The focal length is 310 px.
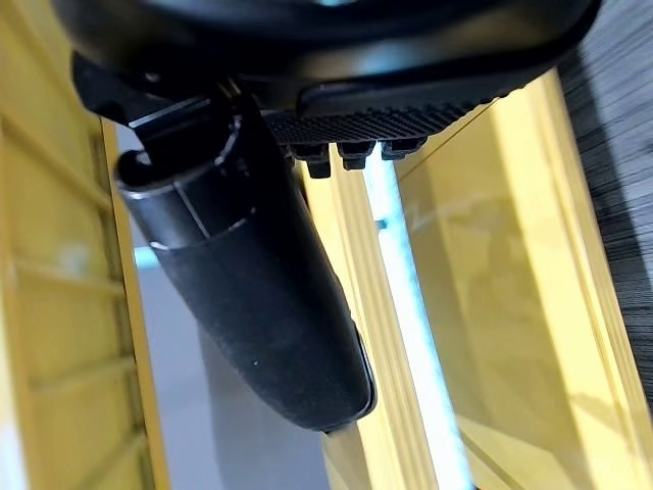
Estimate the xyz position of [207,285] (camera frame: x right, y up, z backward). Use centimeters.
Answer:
(-2.6, -0.7, -6.7)

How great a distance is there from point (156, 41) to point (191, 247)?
34 millimetres

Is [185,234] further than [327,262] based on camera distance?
No

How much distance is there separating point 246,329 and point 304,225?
0.098ft

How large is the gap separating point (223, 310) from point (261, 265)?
16 mm

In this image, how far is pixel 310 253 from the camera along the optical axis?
0.249ft

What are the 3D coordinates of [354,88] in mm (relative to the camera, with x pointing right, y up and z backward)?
(5, 30, -55)

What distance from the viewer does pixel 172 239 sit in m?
0.060

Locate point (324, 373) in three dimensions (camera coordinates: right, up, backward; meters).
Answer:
(0.000, -0.035, -0.090)

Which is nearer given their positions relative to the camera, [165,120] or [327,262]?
[165,120]

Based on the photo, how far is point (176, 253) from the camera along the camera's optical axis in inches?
2.44

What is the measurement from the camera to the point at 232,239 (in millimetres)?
61

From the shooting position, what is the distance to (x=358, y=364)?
0.100 m

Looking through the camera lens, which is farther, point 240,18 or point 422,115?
point 422,115

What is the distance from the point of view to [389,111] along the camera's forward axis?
6.5 centimetres

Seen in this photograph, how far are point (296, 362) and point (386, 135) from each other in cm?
6.7

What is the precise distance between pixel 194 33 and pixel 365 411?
0.373 feet

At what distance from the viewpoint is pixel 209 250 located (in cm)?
6.2

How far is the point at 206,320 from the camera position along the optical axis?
0.076 m

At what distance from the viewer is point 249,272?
67 mm

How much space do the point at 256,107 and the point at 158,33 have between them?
0.019 metres
